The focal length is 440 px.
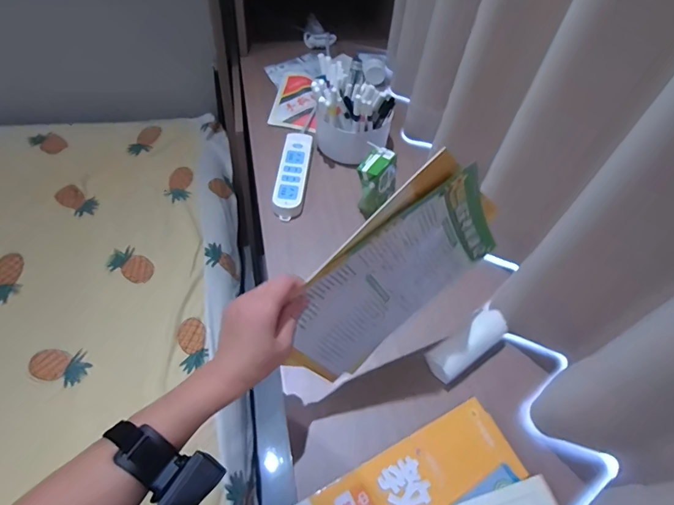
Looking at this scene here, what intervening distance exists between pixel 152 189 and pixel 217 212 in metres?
0.194

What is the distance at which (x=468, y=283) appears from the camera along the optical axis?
0.711 metres

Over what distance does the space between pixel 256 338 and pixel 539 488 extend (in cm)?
36.4

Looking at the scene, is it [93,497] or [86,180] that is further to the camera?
[86,180]

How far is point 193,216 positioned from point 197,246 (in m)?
0.114

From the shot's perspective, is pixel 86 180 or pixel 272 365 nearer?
pixel 272 365

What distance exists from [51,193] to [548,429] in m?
1.324

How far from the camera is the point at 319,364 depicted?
0.542 meters

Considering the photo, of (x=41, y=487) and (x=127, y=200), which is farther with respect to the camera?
(x=127, y=200)

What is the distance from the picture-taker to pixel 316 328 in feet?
1.642

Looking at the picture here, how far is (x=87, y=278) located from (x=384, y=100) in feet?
2.820

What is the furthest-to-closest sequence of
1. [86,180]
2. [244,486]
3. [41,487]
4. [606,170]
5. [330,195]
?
[86,180], [244,486], [330,195], [606,170], [41,487]

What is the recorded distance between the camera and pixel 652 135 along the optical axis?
1.271 ft

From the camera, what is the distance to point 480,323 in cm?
62.2

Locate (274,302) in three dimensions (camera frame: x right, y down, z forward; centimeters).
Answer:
(-6.1, 4.8, 42.4)

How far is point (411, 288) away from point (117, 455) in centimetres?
35.8

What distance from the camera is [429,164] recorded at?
396mm

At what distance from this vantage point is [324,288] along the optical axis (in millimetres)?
469

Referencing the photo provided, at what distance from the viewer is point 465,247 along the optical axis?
550 millimetres

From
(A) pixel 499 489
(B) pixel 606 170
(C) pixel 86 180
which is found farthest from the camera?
(C) pixel 86 180

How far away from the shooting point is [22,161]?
4.205 ft

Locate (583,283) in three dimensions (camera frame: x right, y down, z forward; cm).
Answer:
(31.1, 4.0, 55.0)

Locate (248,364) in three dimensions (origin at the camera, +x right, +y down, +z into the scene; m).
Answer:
(-0.084, 0.106, 0.415)
